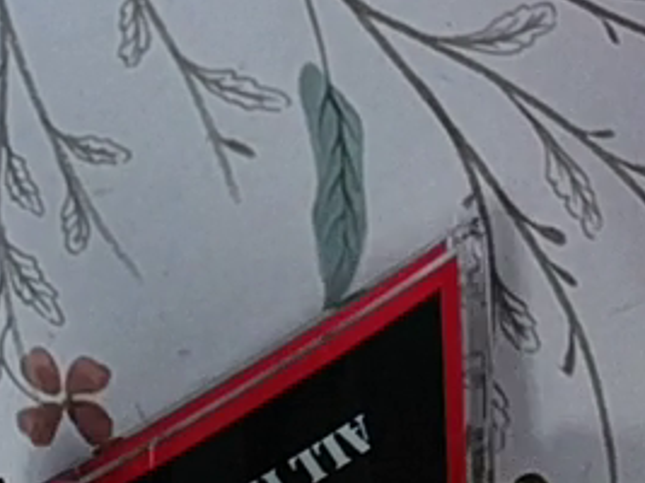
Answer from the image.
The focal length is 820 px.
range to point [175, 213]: 10.8 centimeters
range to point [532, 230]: 11.2 centimeters
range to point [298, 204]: 11.0 centimeters
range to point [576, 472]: 11.3 centimeters
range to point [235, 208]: 10.9 centimeters
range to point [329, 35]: 11.0 centimeters
